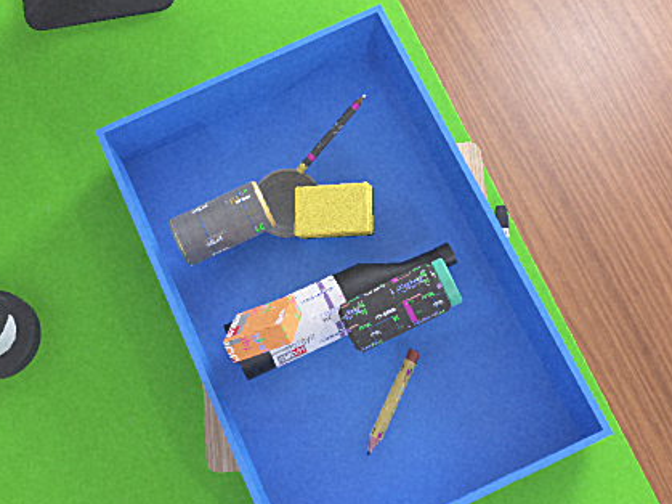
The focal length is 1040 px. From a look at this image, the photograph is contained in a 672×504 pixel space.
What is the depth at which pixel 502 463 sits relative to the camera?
4.278 ft

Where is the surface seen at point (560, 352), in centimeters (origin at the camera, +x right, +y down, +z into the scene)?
(26.0, 11.6, 122.3)

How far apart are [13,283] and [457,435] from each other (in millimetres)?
614

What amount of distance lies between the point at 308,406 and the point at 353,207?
0.26 m

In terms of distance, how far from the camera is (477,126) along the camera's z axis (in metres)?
2.22

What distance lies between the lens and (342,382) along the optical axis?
52.48 inches

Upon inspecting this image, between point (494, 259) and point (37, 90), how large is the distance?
676 millimetres

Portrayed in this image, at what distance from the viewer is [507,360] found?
4.383 feet

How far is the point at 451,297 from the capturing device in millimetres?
1226

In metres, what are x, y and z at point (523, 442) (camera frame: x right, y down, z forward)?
(0.232, 0.235, 1.310)

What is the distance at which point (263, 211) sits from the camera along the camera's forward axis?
4.246ft

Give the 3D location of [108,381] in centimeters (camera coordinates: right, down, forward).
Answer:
(-29.4, 16.7, 134.3)

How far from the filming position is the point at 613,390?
2070 mm

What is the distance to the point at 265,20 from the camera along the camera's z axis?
146.9 cm

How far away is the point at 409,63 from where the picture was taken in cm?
131.6
